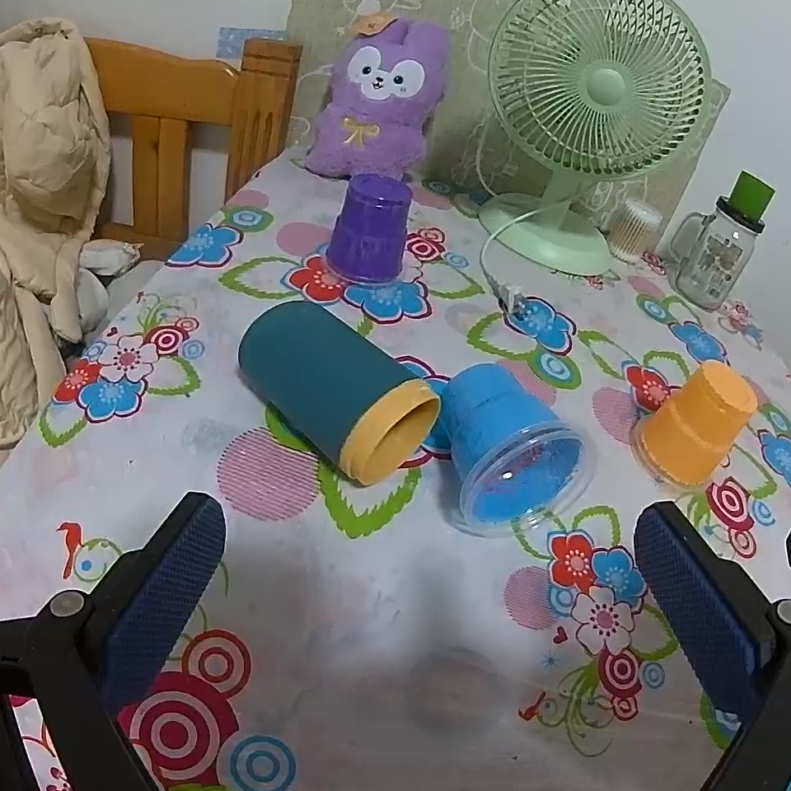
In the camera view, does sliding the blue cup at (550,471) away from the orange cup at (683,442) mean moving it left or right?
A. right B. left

B.

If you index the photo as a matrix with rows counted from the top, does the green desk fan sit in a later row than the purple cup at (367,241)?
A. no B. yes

A.

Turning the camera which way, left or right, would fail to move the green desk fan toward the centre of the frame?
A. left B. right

A.

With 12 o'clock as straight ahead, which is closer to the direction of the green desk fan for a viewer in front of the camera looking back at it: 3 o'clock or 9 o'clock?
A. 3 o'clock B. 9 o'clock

B.

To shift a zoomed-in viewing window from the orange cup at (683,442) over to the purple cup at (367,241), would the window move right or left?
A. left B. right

A.

